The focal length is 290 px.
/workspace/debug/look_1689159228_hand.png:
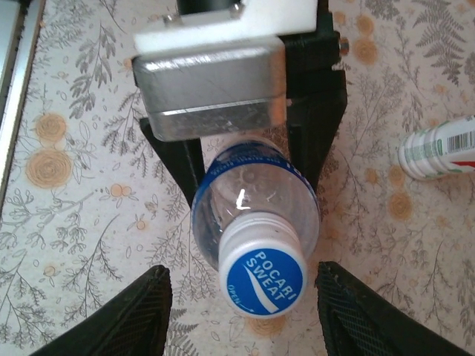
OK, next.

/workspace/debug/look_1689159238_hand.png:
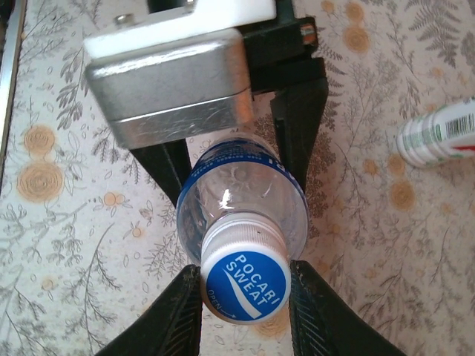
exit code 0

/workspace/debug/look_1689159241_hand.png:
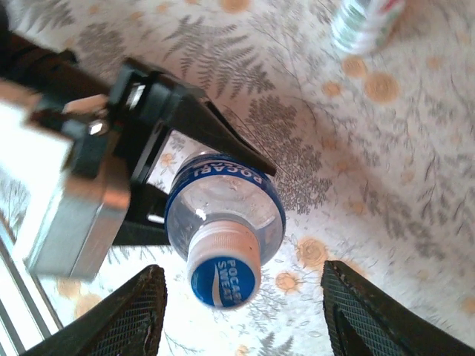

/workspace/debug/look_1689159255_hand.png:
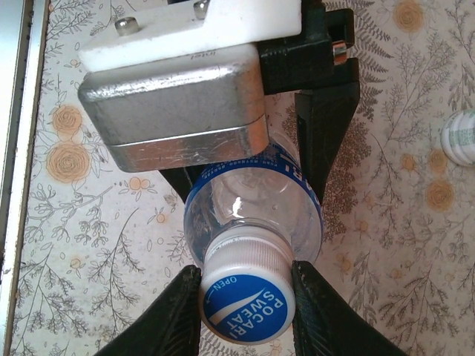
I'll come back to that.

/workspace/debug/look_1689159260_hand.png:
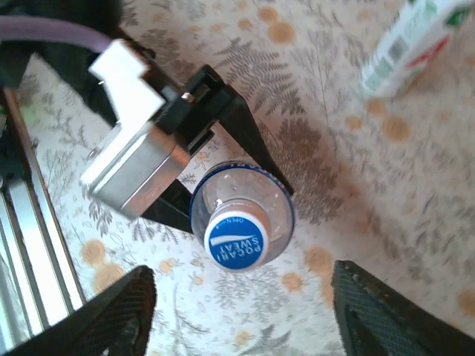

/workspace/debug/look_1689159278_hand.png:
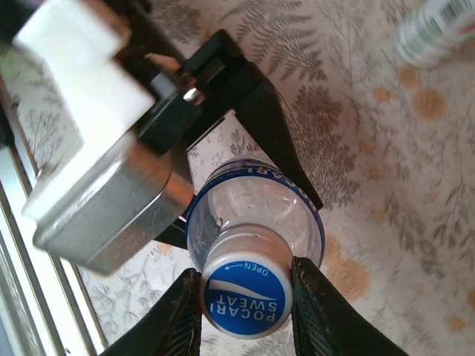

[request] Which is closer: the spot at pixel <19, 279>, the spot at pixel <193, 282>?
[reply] the spot at pixel <193, 282>
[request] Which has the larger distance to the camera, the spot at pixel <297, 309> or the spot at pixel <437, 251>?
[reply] the spot at pixel <437, 251>
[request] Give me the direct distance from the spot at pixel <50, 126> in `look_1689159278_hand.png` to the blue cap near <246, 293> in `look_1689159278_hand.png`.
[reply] 13.7 in
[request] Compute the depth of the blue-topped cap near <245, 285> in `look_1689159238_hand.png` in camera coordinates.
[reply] 3.4 in
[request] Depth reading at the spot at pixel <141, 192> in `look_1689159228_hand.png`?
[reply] 11.6 in
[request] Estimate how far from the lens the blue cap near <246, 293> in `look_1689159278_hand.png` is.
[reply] 3.2 in
